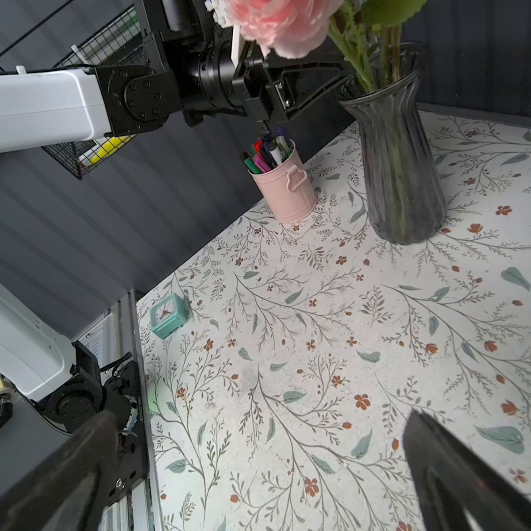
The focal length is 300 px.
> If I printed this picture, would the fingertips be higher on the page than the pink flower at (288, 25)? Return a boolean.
false
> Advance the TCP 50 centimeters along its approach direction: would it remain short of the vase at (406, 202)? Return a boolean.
false
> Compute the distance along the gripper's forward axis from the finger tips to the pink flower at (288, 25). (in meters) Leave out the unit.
0.146
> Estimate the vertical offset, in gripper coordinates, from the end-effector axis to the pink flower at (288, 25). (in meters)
up: 0.124
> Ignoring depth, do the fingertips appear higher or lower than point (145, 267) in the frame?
lower
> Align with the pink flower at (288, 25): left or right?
right
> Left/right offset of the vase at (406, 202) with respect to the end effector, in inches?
right: 7.0
